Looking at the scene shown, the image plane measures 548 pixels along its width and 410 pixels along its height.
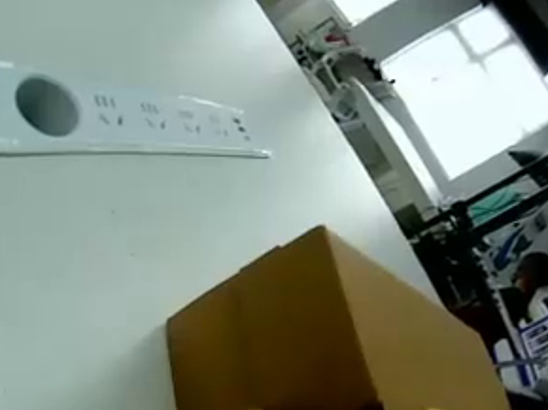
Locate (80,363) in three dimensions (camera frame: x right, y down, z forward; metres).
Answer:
(-0.097, 0.073, 0.167)

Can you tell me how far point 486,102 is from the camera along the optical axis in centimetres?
401.4

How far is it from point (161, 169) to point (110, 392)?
18.6 centimetres

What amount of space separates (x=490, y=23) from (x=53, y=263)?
507.0cm

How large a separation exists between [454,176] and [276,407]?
461.1 centimetres

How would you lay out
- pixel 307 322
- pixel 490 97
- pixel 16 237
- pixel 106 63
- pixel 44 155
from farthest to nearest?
pixel 490 97 → pixel 106 63 → pixel 44 155 → pixel 16 237 → pixel 307 322

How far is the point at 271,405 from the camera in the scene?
0.119 metres

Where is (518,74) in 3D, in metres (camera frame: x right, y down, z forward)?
(2.761, -1.599, 3.824)

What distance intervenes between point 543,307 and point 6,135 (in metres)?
4.062

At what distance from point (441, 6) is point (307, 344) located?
508.7 centimetres

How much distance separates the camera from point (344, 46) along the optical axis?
4.179m

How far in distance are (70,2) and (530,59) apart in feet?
15.958

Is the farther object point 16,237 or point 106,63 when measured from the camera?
point 106,63

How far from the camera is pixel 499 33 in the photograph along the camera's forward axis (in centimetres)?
386.6

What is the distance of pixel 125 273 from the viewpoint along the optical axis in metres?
0.226

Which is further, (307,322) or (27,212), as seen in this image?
(27,212)

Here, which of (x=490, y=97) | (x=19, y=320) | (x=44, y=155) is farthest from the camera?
(x=490, y=97)

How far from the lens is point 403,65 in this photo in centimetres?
436.7

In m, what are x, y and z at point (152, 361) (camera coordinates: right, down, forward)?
(-0.071, 0.085, 0.204)

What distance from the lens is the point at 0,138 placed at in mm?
191

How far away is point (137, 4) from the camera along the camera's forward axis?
16.69 inches

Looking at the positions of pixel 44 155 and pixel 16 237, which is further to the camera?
pixel 44 155

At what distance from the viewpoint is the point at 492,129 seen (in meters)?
4.013
